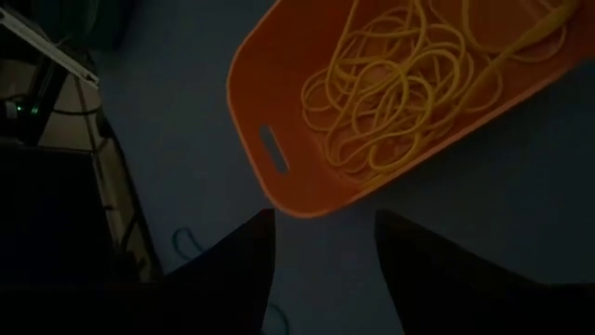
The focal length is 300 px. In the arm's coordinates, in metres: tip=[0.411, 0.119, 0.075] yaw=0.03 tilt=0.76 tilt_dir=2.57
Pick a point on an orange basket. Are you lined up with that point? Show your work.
Orange basket: at (285, 50)
Where the gripper would land if lowered vertically: (405, 206)
Gap right in the image ~ -0.053 m
Gap up in the image ~ 0.090 m
Image right, in the arm's axes = (cos(yaw), sin(yaw)) = (cos(0.03), sin(0.03)) = (1.000, 0.030)
Image up, in the arm's axes = (-sin(yaw), cos(yaw)) = (-0.030, 1.000)
Move = gap right * image right + gap up * image up = -0.053 * (1.000, 0.030) + 0.090 * (-0.030, 1.000) = (-0.056, 0.088) m
Goal = tip + move = (0.411, 0.119) + (-0.056, 0.088) = (0.355, 0.207) m
Distance to move = sqrt((-0.056)**2 + 0.088**2) = 0.104 m
Lined up (within 0.02 m)? 0.104 >= 0.02, so no
